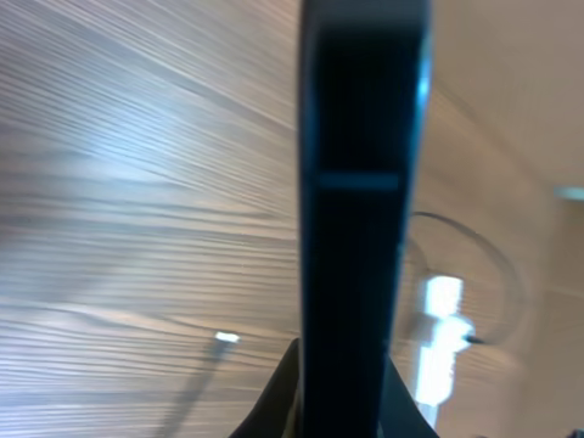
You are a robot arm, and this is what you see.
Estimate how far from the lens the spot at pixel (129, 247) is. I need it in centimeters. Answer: 34.9 centimeters, roughly.
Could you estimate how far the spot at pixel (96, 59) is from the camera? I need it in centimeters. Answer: Around 31.7 centimeters.
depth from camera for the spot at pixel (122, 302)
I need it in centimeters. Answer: Somewhere near 35.2 centimeters.
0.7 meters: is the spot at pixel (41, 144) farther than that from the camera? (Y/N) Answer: N
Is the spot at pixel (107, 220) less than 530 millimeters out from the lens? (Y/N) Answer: Y
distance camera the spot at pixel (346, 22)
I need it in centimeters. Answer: Approximately 3.8 centimeters.
